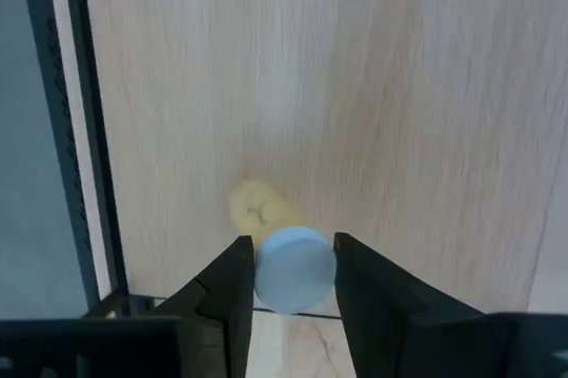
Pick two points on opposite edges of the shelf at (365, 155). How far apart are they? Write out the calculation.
Physical size ≈ 19.6 cm
Opposite edges: (109, 155), (558, 155)
Apparent size = 558 - 109 = 449 px
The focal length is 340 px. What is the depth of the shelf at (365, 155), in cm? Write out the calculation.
Distance from the camera = focal length × physical size / apparent size = 340 × 19.6 / 449 = 14.8 cm
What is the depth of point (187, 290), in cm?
7.0
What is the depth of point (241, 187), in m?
0.163
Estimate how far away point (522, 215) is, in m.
0.139
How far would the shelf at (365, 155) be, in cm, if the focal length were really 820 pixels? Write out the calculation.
Distance from the camera = focal length × physical size / apparent size = 820 × 19.6 / 449 = 35.8 cm
